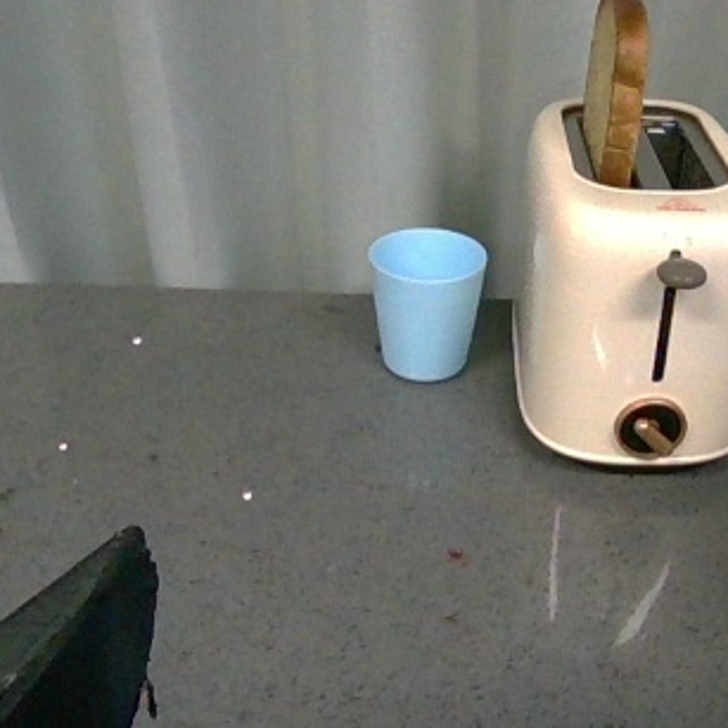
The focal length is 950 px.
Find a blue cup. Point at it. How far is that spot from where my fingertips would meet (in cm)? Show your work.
Where the fingertips would meet: at (539, 563), depth ≈ 10.2 cm
Blue cup: at (428, 269), depth ≈ 65.0 cm
Forward = object depth - fingertip depth = 65.0 - 10.2 = 54.8 cm
Right of the fingertips ≈ -2.9 cm
Down from the fingertips ≈ -8.6 cm
Straight-line distance = √(forward² + right² + down²) = √(54.8² + (-2.9)² + (-8.6)²) = 55.5 cm
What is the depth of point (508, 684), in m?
0.429
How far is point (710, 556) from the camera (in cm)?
50.4
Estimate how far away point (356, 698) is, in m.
0.419
